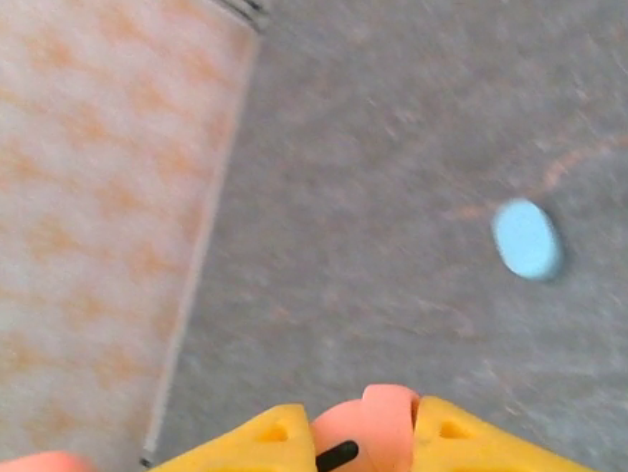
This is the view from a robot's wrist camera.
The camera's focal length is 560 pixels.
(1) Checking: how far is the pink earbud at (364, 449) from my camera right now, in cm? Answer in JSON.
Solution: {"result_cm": 8.8}
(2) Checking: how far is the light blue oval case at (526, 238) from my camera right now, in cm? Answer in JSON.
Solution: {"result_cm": 39.8}
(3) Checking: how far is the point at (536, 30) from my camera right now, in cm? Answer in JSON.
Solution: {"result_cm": 46.1}
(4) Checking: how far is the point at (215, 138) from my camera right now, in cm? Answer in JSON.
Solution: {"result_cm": 84.3}
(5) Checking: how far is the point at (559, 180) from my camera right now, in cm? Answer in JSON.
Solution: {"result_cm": 41.5}
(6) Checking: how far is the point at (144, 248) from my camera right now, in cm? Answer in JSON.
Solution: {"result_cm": 78.1}
